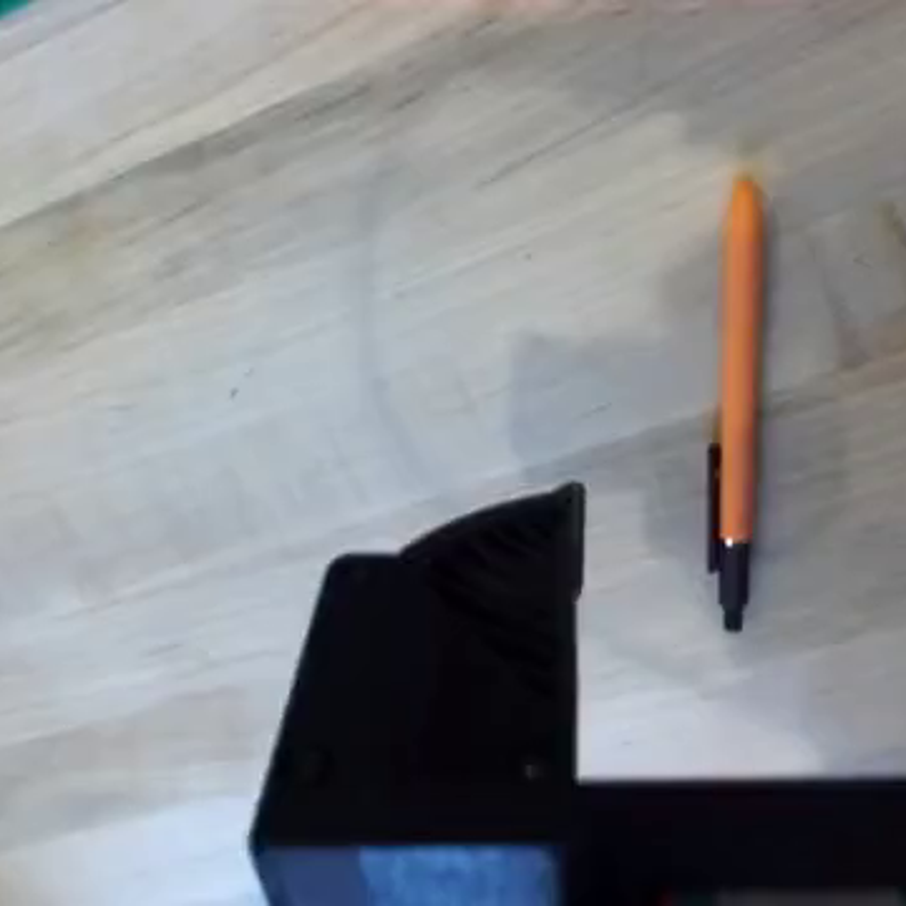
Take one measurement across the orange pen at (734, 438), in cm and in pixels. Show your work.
Actual size ≈ 14.6 cm
Edges: (726, 627), (746, 177)
Apparent size = √((746 - 726)² + (627 - 177)²) = 450 px
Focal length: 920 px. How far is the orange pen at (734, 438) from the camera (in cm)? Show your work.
Depth = focal length × actual size / apparent size = 920 × 14.6 / 450 = 29.8 cm
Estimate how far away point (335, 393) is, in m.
0.317
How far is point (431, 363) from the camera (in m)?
0.309
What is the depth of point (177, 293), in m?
0.318
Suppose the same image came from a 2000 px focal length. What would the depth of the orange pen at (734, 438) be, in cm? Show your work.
Depth = focal length × actual size / apparent size = 2000 × 14.6 / 450 = 64.9 cm
